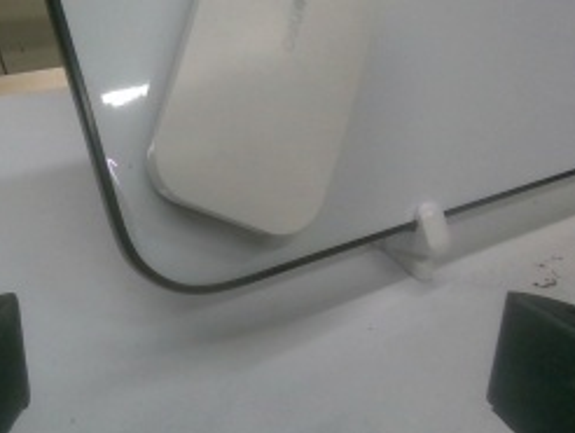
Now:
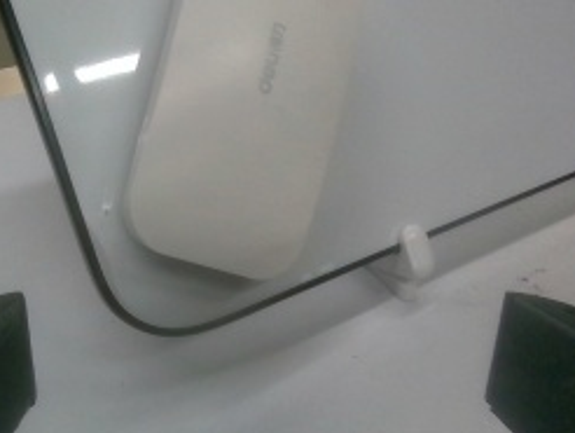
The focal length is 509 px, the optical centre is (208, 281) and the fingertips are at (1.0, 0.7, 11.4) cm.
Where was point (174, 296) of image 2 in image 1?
[195, 254]
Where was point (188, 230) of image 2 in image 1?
[212, 181]
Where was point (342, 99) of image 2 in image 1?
[362, 64]
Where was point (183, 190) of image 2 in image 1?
[208, 143]
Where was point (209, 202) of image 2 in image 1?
[233, 155]
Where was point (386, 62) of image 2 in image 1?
[405, 45]
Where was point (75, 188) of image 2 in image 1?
[103, 144]
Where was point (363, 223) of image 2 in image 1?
[380, 197]
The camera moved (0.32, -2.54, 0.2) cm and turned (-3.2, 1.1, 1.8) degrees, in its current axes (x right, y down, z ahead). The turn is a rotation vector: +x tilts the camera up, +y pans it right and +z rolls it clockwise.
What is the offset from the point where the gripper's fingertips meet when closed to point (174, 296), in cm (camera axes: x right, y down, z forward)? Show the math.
Match in image 1: (195, 254)
Lens distortion: small
With the camera's turn undone = (195, 254) rotated by (3.2, -1.1, -1.8) degrees = (184, 226)
Shift in y = 226 − 296 = -70 px
Pixels from centre = 226 − 281 = -55 px
Depth = (focal length × move down − pixels from centre × move ahead) / shift = (509 × (-2.54) − (-55) × 0.2) / (-70) = (-1292.86 − (-11)) / (-70) = -1281.86 / (-70) = 18.3 cm
Right of the camera = (x − centre x) × depth / focal length = (174 − 208) × 18.3 / 509 = -1.2 cm
Down from the camera = (y − centre y) × depth / focal length = (296 − 281) × 18.3 / 509 = 0.5 cm
Offset = (right, down, depth) − fingertips = (-1.2, 0.5, 18.3) − (1.0, 0.7, 11.4) = (-2.2, -0.2, 6.9) cm
Would the fingertips close on that exact spot? no
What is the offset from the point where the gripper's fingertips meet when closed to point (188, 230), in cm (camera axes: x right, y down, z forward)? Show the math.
Match in image 1: (212, 181)
Lens distortion: small
With the camera's turn undone = (212, 181) rotated by (3.2, -1.1, -1.8) degrees = (199, 151)
Shift in y = 151 − 230 = -79 px
Pixels from centre = 151 − 281 = -130 px
Depth = (focal length × move down − pixels from centre × move ahead) / shift = (509 × (-2.54) − (-130) × 0.2) / (-79) = (-1292.86 − (-26)) / (-79) = -1266.86 / (-79) = 16.0 cm
Right of the camera = (x − centre x) × depth / focal length = (188 − 208) × 16.0 / 509 = -0.6 cm
Down from the camera = (y − centre y) × depth / focal length = (230 − 281) × 16.0 / 509 = -1.6 cm
Offset = (right, down, depth) − fingertips = (-0.6, -1.6, 16.0) − (1.0, 0.7, 11.4) = (-1.6, -2.3, 4.6) cm
Would the fingertips close on that exact spot? no
